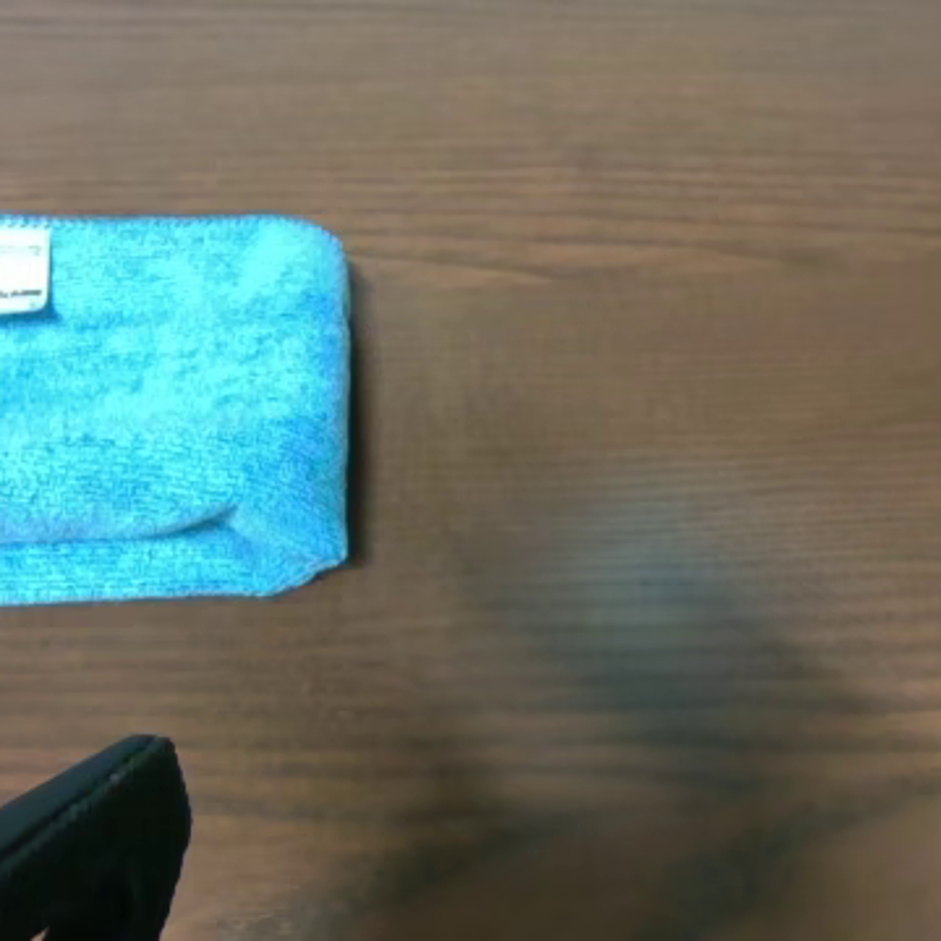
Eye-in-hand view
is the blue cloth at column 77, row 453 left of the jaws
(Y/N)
Y
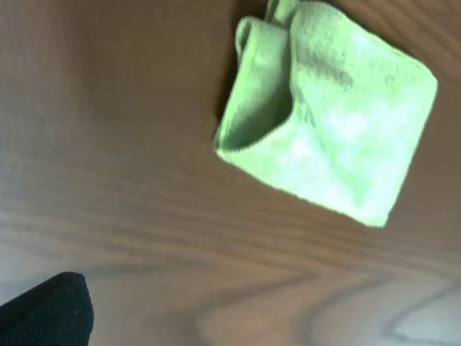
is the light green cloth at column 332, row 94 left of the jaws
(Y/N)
N
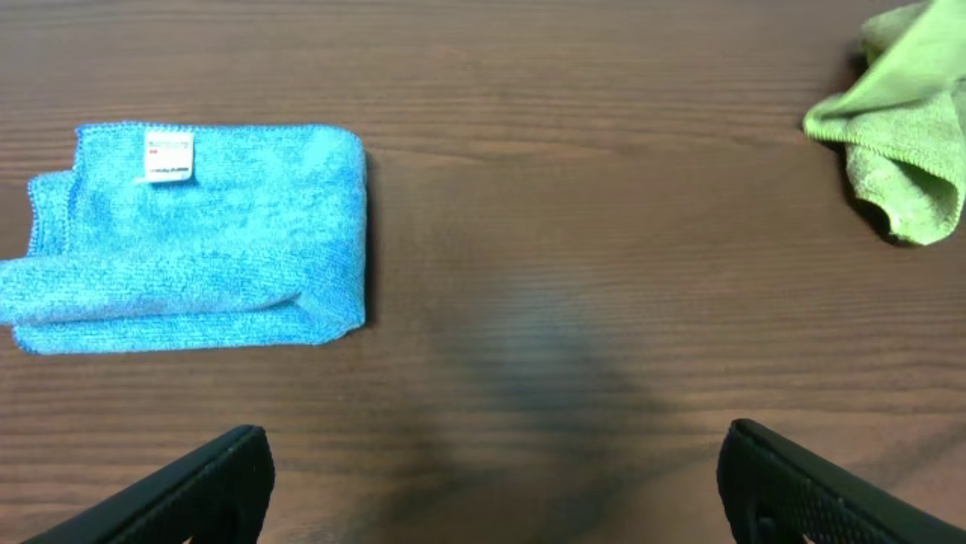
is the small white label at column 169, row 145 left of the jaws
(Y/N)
Y
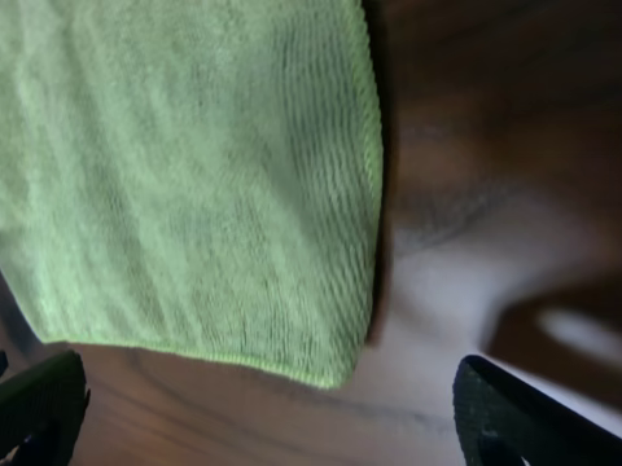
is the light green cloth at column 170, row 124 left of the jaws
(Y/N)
Y
